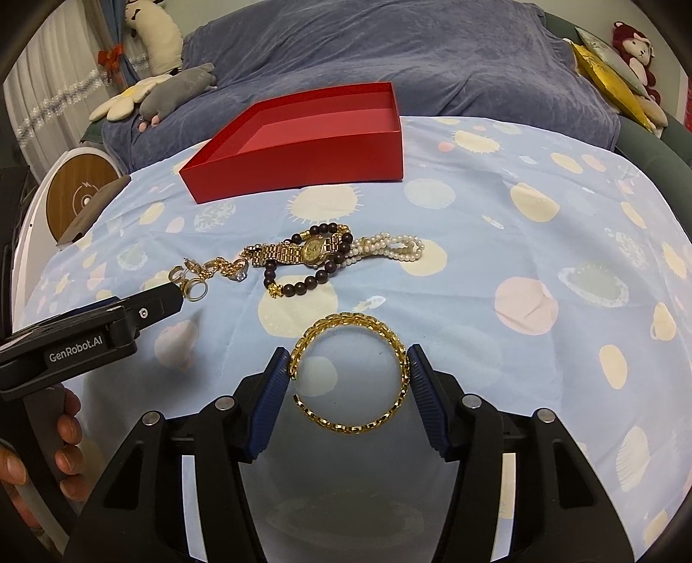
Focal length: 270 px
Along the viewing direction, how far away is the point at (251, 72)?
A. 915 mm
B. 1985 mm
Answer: A
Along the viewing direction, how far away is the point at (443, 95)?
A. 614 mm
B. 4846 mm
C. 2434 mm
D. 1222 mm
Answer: A
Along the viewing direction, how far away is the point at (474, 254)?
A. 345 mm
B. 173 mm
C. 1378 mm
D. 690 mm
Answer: B
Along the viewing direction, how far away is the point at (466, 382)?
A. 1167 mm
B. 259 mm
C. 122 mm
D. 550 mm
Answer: C
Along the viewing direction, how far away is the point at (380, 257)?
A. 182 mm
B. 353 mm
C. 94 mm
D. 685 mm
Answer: A
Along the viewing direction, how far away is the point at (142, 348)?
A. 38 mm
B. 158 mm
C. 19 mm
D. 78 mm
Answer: B
